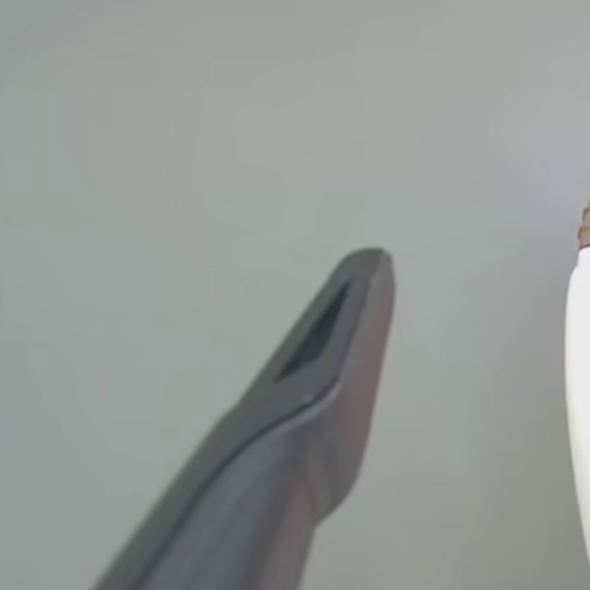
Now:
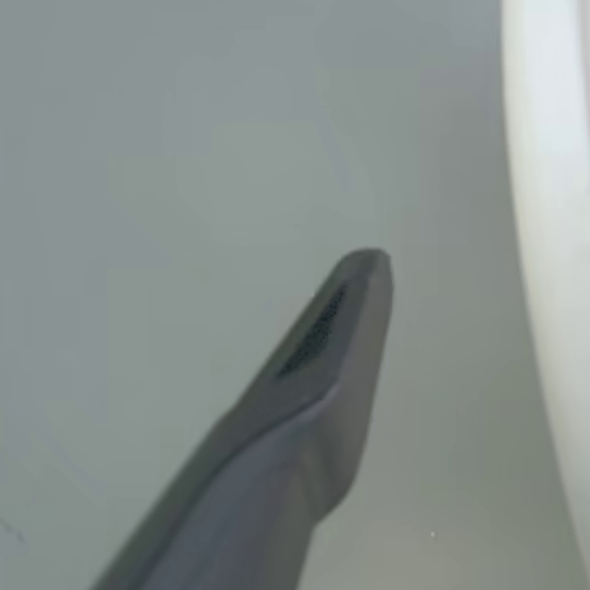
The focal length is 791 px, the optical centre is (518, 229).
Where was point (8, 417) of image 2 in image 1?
hidden
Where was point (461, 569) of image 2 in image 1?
out of view
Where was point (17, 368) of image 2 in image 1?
hidden
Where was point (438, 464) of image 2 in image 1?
out of view
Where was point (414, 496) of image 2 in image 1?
out of view
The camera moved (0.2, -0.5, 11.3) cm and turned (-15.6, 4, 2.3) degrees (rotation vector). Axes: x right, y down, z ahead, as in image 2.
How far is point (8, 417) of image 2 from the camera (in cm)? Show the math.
In image 1: hidden, so can't triangulate
Depth ≈ 22.9 cm
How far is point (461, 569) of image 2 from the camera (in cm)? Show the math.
In image 1: out of view, so can't triangulate
Depth ≈ 21.6 cm
